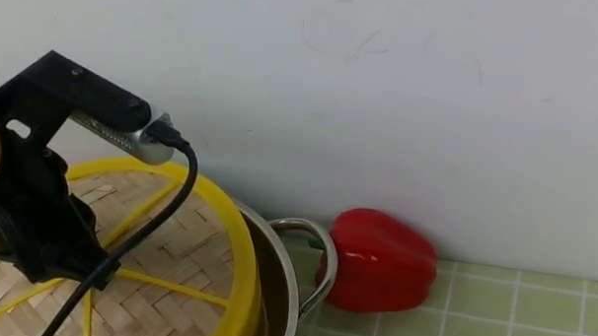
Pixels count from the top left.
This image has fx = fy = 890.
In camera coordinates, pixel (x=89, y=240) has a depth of 53.8 centimeters.
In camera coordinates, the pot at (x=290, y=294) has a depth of 62.9 centimeters.
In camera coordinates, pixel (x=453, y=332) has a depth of 68.8 centimeters.
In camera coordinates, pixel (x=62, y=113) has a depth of 51.1 centimeters.
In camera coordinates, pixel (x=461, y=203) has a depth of 70.1 centimeters.
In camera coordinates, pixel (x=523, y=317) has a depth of 69.4 centimeters.
